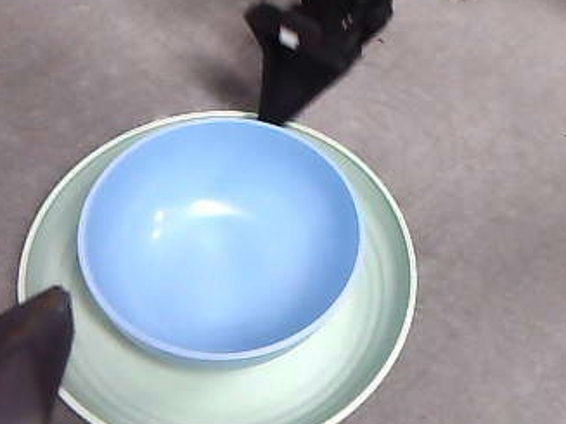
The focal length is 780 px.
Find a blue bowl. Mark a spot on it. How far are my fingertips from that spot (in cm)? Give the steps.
Where the fingertips would meet: at (372, 304), depth: about 12.3 cm
Blue bowl: at (220, 231), depth: about 43.7 cm
Forward = object depth - fingertip depth = 43.7 - 12.3 = 31.4 cm
Right of the fingertips: about -8.2 cm
Down from the fingertips: about 3.5 cm
Straight-line distance = sqrt(forward^2 + right^2 + down^2) = sqrt(31.4^2 + (-8.2)^2 + 3.5^2) = 32.6 cm
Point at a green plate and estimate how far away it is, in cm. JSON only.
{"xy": [198, 412], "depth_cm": 37.2}
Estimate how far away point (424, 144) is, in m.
0.516
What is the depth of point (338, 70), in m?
0.454
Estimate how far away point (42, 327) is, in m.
0.112
